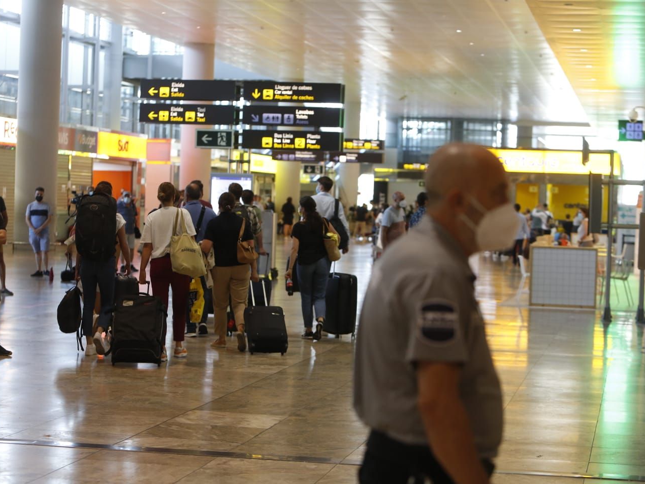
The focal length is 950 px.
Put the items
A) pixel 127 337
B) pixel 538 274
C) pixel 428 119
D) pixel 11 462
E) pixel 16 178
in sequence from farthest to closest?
pixel 428 119 > pixel 16 178 > pixel 538 274 > pixel 127 337 > pixel 11 462

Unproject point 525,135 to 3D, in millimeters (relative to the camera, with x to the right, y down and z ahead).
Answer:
(12100, -6343, 56610)

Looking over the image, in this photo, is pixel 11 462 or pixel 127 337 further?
pixel 127 337

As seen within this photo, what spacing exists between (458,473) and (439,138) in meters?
58.1

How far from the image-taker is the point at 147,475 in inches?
208

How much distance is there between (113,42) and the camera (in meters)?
36.3

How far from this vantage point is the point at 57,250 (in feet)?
87.0

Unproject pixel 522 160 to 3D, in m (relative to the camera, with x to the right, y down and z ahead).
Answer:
(8.04, -3.30, 38.30)

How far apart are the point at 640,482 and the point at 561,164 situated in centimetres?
3422

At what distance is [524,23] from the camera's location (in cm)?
2431

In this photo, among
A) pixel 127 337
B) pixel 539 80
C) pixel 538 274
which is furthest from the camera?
pixel 539 80

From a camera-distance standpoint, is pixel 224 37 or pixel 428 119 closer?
pixel 224 37

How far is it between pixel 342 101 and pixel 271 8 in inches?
168

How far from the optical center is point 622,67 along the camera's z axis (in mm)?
22318

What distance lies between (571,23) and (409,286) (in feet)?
51.1

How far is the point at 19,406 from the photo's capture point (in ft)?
23.1

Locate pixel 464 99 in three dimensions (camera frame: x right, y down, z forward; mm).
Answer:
(6656, -6680, 44440)

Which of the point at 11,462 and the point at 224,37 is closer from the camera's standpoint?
the point at 11,462

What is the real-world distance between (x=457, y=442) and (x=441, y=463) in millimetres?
71

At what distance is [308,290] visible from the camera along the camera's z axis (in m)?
11.1

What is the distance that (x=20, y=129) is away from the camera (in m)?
25.1

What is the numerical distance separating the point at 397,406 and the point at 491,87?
3784cm

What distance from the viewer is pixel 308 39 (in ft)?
94.0
